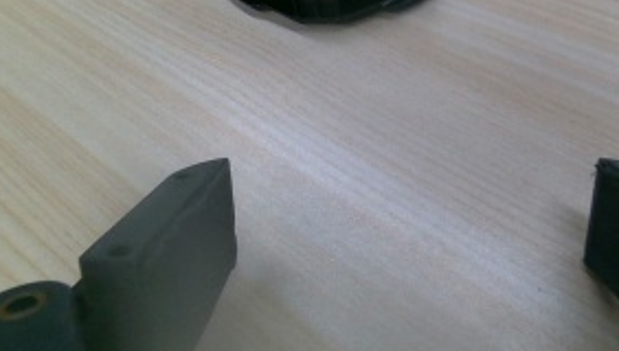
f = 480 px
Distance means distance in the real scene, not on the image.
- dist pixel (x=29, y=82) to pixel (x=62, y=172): 0.039 m
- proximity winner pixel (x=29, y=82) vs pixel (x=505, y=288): pixel (x=505, y=288)
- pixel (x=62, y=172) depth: 0.136 m
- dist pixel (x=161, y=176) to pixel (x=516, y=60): 0.099 m
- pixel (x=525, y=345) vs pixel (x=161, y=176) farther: pixel (x=161, y=176)
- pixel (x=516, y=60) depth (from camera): 0.123 m
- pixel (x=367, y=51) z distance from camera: 0.135 m
